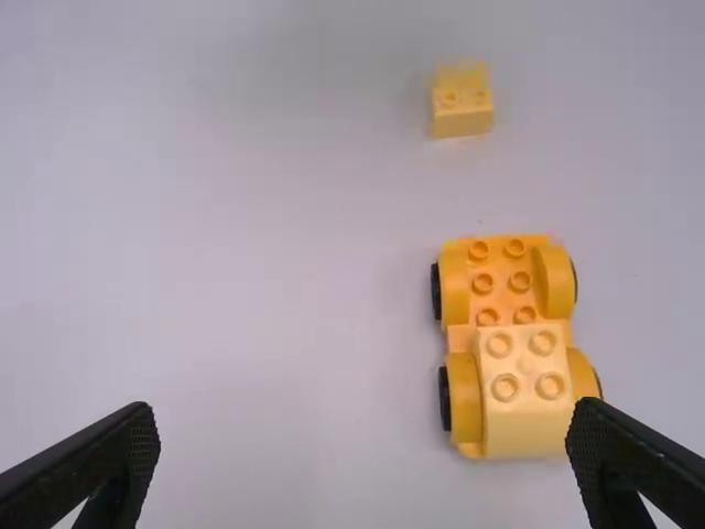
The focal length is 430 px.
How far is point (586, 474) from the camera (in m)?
0.088
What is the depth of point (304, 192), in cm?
24.9
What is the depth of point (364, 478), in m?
0.187
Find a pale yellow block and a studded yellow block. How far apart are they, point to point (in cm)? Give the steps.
Pale yellow block: pixel (522, 358), depth ≈ 16.1 cm
Studded yellow block: pixel (461, 94), depth ≈ 24.1 cm
Difference in the image plane ≈ 13.2 cm
Depth difference = 24.1 − 16.1 = 8.0 cm
Straight-line distance = √(difference in the image plane² + depth difference²) = √(13.2² + 8.0²) = 15.4 cm
